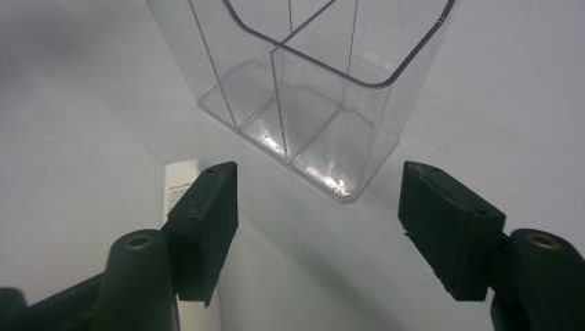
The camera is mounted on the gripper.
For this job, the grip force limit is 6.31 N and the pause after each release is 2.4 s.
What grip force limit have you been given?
6.31 N
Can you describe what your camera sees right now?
A clear, open-topped container with dividers stands on a pale surface, cut off by the top of the view. A narrow white item with small print on it lies at the lower left, partly hidden by one of my dark gripper fingers. My two fingers are apart, with nothing held between them.
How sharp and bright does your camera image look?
Dim and slightly soft or hazy.
what is distance of the box seen at (x=311, y=88) to the camera
(in mm) Roughly is fine.
About 103 millimeters
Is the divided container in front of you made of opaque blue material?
No, it's clear and see-through.
